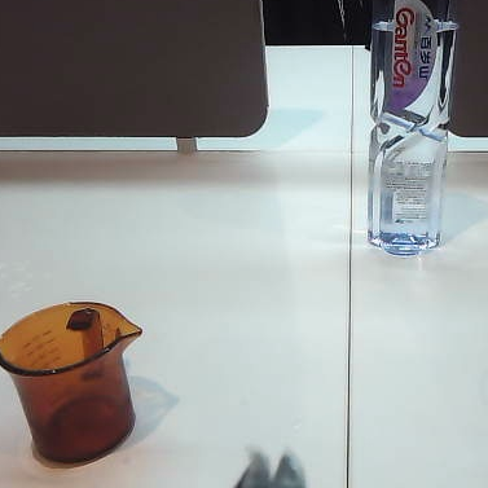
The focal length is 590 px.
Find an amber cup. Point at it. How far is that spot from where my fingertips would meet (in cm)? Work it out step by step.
Where the fingertips would meet: at (274, 466), depth ≈ 9.6 cm
Amber cup: at (69, 381), depth ≈ 27.0 cm
Ahead = object depth − fingertip depth = 27.0 − 9.6 = 17.4 cm
Right of the fingertips ≈ -11.0 cm
Down from the fingertips ≈ 2.8 cm
Distance = √(ahead² + right² + down²) = √(17.4² + (-11.0)² + 2.8²) = 20.8 cm
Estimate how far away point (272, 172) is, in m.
0.654
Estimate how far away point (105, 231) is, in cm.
53.0
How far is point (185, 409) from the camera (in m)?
0.329
